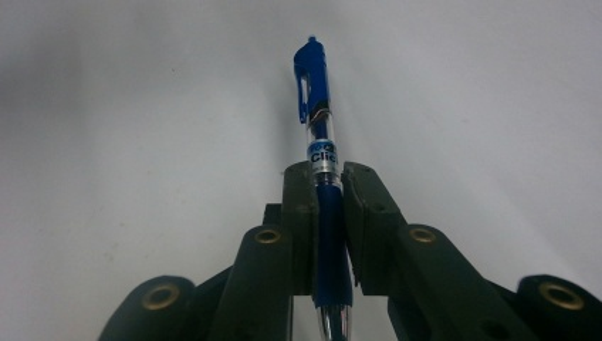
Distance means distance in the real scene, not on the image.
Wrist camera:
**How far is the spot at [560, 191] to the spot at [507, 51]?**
About 10.0 cm, straight-line.

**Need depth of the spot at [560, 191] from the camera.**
Close to 14.9 cm.

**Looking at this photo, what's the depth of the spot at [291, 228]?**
7.5 cm, roughly.

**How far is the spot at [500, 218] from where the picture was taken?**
Its depth is about 14.3 cm.

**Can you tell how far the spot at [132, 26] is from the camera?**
I'd say 21.5 cm.

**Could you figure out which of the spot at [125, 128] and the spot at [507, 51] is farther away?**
The more distant is the spot at [507, 51].

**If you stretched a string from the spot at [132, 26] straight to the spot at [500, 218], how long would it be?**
Around 25.4 cm, point to point.

